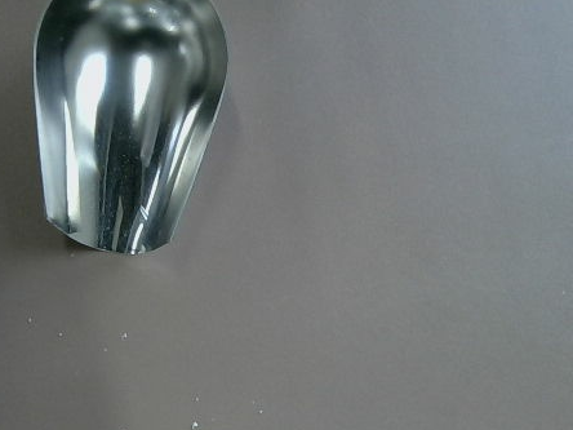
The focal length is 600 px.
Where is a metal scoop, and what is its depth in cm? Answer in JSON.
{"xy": [129, 103], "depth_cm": 31.1}
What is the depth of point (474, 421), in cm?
33.5
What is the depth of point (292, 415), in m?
0.334
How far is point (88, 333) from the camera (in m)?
0.334
